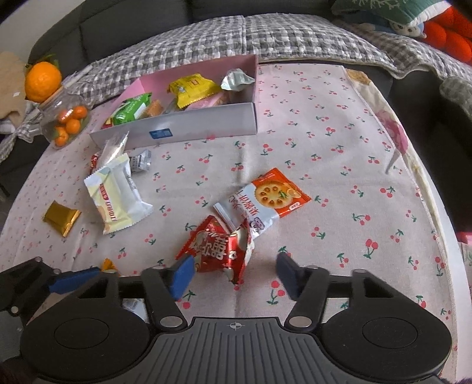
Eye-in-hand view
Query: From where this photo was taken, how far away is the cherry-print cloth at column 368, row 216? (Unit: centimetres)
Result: The camera is 17.2 centimetres from the cherry-print cloth at column 368, row 216.
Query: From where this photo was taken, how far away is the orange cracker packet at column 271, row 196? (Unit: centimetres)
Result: The camera is 19.0 centimetres from the orange cracker packet at column 271, row 196.
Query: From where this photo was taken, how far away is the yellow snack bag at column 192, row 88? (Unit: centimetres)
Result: The camera is 27.4 centimetres from the yellow snack bag at column 192, row 88.
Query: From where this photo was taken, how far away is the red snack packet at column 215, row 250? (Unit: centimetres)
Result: The camera is 15.9 centimetres from the red snack packet at column 215, row 250.
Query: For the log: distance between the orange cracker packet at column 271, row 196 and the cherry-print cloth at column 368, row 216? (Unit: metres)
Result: Approximately 0.091 metres.
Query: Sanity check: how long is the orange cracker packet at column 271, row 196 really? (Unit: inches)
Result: It's about 2.8 inches long.
